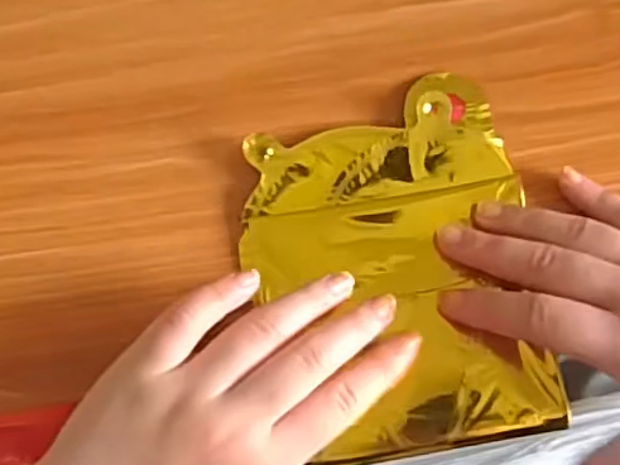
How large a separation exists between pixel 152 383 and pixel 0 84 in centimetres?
16.4

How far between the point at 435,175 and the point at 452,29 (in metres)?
0.071

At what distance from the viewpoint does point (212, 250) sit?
13.32 inches

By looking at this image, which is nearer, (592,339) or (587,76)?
(592,339)

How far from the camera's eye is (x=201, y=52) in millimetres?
360

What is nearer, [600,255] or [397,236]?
[600,255]

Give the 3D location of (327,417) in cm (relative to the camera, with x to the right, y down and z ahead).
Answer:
(0.8, 7.5, 29.2)

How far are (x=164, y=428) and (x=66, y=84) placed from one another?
0.170m

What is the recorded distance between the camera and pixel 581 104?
0.340 metres

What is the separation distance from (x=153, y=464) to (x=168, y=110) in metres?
0.161

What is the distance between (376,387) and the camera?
0.990 feet

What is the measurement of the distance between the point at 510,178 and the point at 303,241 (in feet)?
0.324

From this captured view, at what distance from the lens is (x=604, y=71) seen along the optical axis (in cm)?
34.1

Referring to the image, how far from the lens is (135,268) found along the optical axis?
338 mm

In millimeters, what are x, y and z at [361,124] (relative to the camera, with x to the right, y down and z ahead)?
(25, -49, 342)

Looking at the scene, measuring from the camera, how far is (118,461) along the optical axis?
28.4cm

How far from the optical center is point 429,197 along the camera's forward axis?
1.100 ft

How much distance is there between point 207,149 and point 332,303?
0.313ft

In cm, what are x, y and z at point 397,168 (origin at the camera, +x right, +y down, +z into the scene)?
(4.1, -2.9, 33.7)

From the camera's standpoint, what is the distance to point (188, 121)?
353 millimetres
